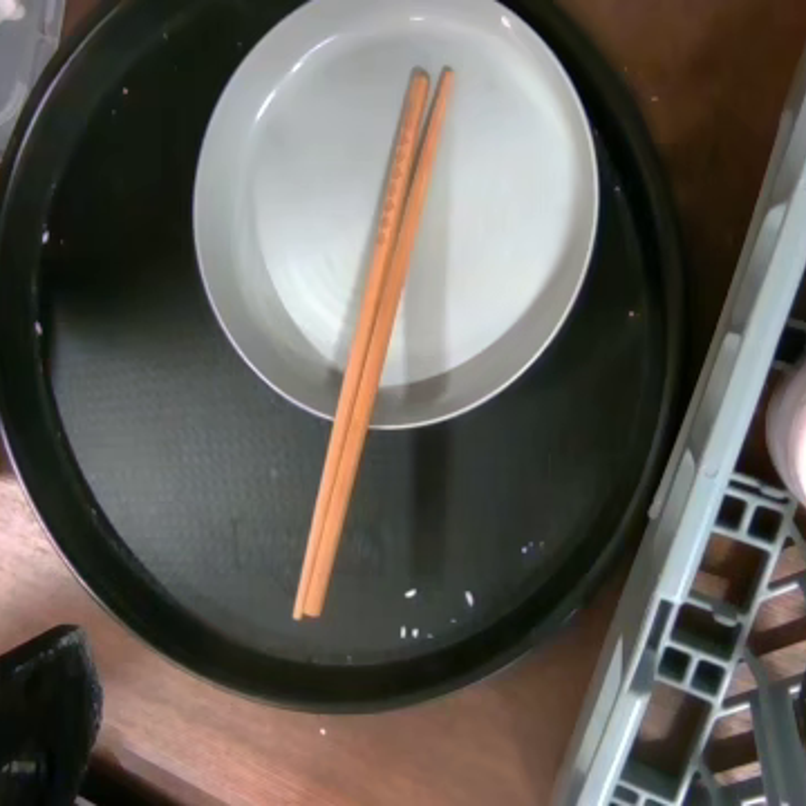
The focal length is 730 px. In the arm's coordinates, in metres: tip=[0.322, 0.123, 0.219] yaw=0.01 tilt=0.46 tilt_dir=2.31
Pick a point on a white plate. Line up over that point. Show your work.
White plate: at (298, 137)
Where the gripper would land: (611, 441)
Gap right in the image: about -0.145 m
Gap up in the image: about 0.135 m
Image right, in the arm's axes = (cos(yaw), sin(yaw)) = (cos(0.01), sin(0.01)) = (1.000, 0.010)
Image up, in the arm's axes = (-sin(yaw), cos(yaw)) = (-0.010, 1.000)
Move = gap right * image right + gap up * image up = -0.145 * (1.000, 0.010) + 0.135 * (-0.010, 1.000) = (-0.146, 0.134) m
Target = tip + move = (0.322, 0.123) + (-0.146, 0.134) = (0.176, 0.257) m
Length of the move = sqrt((-0.146)^2 + 0.134^2) = 0.198 m
Lined up before the move (within 0.02 m)? 0.198 >= 0.02, so no
